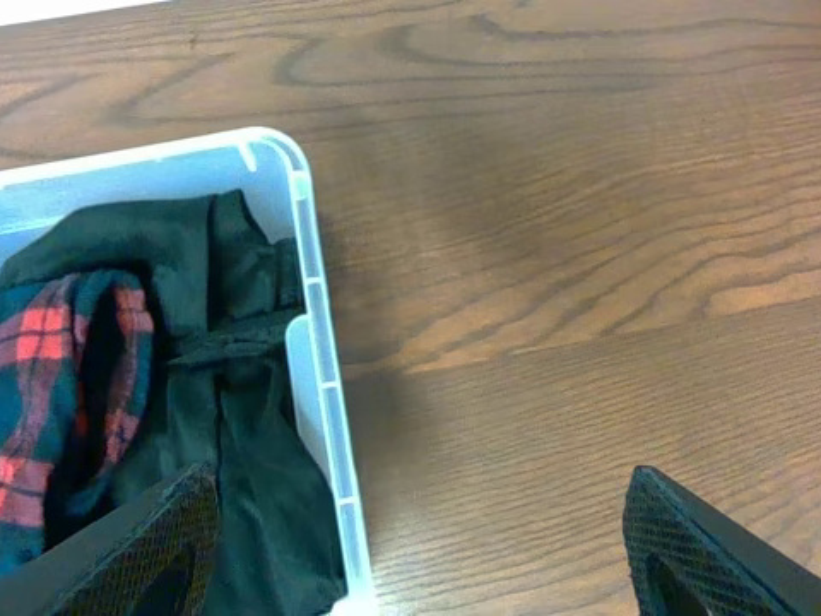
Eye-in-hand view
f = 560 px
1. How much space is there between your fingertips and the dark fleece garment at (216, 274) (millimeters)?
~249 mm.
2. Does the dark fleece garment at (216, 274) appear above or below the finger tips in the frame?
Above.
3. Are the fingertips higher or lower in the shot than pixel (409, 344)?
Lower.
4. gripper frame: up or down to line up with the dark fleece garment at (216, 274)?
Down.
